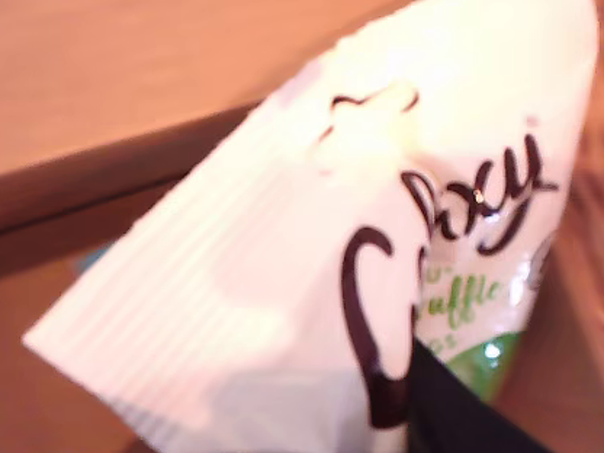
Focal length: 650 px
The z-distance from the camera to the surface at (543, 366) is 17.1 cm.
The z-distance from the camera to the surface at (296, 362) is 8.7 cm.
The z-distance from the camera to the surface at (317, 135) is 10.0 cm.
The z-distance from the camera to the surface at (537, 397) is 17.8 cm.
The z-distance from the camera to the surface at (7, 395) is 16.1 cm.
